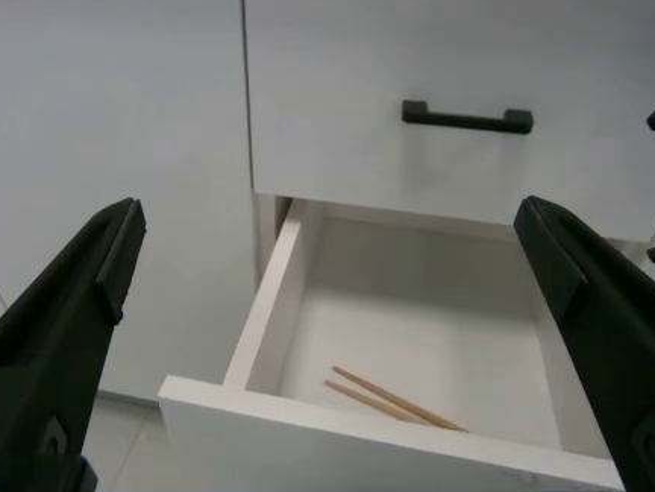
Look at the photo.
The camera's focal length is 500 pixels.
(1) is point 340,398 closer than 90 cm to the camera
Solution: Yes
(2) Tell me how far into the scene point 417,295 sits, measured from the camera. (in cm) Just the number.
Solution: 64.0
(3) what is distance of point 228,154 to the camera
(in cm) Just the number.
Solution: 47.5
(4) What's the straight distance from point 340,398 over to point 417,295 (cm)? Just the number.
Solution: 18.0
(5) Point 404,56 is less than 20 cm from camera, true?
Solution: No
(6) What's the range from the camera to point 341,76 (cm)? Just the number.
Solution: 41.7
